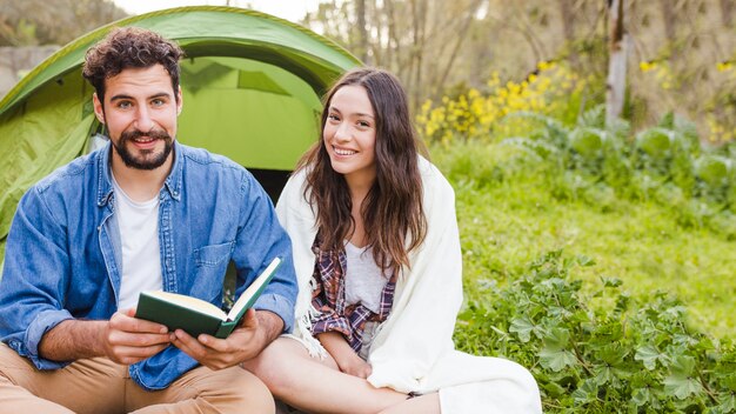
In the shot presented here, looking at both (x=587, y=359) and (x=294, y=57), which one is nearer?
(x=587, y=359)

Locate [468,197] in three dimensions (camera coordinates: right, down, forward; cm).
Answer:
(72, -7, 525)

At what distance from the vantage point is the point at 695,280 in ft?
13.8

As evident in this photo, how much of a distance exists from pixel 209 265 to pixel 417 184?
0.72 metres

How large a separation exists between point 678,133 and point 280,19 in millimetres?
3885

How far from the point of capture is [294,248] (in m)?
2.42

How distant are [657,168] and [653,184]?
0.93 ft

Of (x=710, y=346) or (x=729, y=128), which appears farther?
(x=729, y=128)

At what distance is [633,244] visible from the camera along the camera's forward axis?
4664 mm

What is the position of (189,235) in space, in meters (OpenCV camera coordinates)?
(-0.53, 0.09, 2.19)

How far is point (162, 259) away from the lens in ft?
7.06

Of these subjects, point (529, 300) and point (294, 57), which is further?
point (294, 57)

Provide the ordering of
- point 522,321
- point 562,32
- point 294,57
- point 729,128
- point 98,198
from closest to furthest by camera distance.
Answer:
point 98,198 < point 522,321 < point 294,57 < point 729,128 < point 562,32

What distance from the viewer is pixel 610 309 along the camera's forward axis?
3555 millimetres

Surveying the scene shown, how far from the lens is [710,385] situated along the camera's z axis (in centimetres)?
244

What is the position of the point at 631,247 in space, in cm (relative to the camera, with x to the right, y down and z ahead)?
(164, 25, 459)

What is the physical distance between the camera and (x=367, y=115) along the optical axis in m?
2.35

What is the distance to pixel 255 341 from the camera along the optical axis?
6.63 ft

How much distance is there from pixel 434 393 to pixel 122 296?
956 millimetres

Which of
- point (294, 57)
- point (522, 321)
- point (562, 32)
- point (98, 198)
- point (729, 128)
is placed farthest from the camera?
point (562, 32)

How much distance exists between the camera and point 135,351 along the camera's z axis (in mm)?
1793

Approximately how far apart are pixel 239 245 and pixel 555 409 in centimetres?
121

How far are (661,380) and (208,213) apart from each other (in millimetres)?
1563
